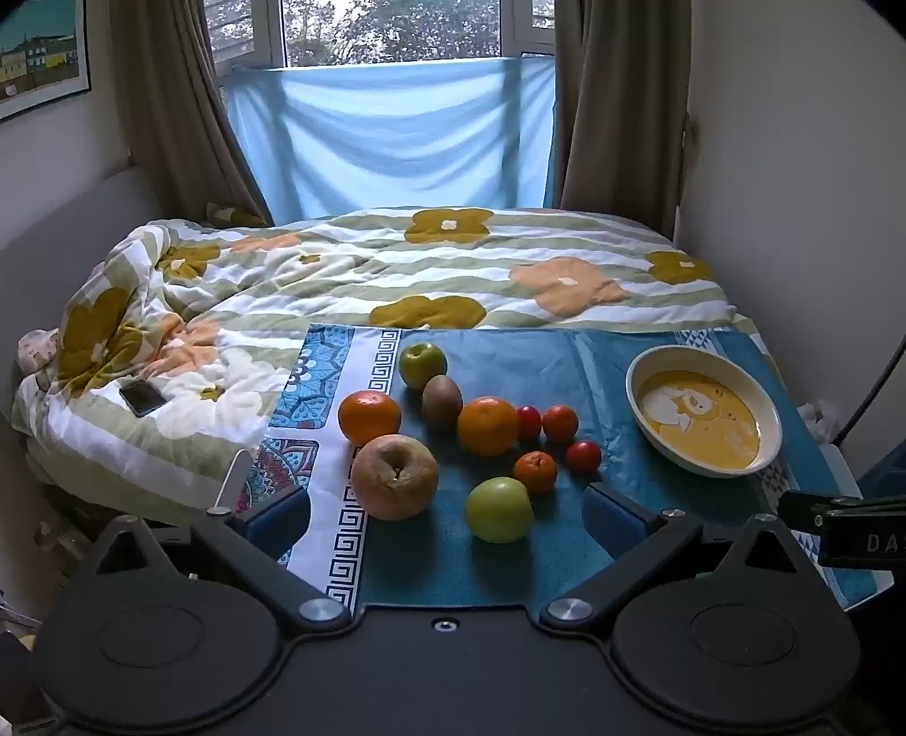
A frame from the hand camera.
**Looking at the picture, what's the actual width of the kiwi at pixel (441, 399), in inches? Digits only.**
1.6

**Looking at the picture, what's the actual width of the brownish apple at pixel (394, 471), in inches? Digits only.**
2.8

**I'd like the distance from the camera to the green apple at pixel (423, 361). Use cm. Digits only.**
45.2

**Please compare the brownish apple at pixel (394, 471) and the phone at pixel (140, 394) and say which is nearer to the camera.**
brownish apple

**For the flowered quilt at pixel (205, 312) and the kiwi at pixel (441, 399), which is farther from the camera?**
flowered quilt

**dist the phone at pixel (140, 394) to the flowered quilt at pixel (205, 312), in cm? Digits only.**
32.6

